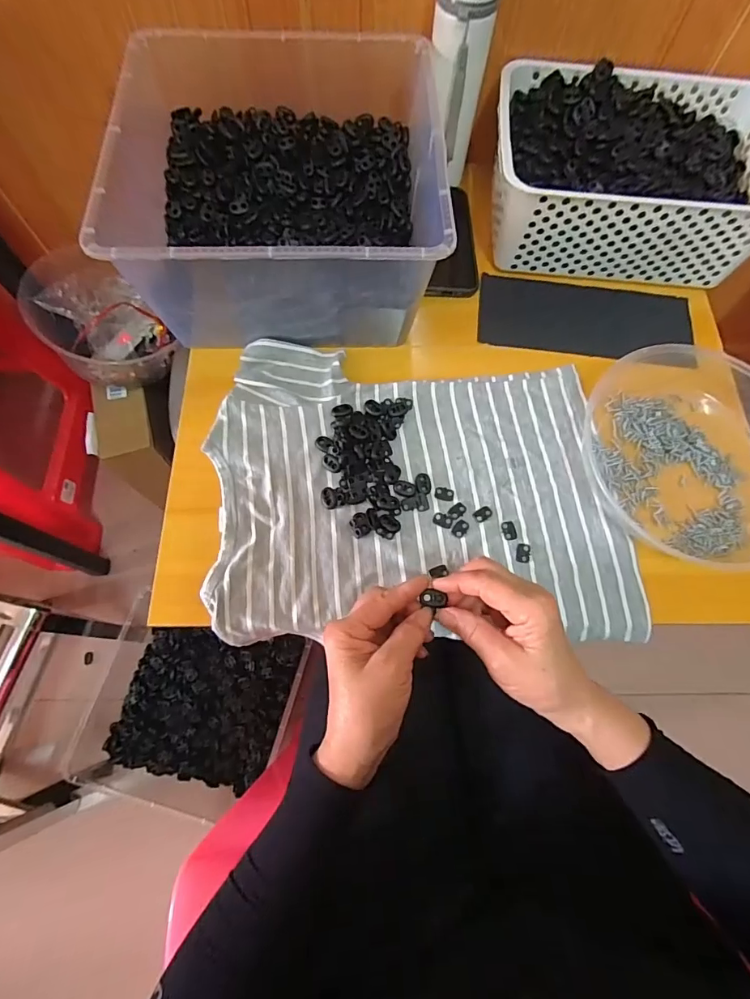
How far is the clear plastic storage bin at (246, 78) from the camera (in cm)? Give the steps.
Endpoints: (80, 227), (455, 227)
True span ≈ 39.0 cm
Span in the image = 455 - 80 = 375 px
Focal length ≈ 460 px
Distance from the camera = focal length · true span / span in the image = 460 · 39.0 / 375 = 47.8 cm
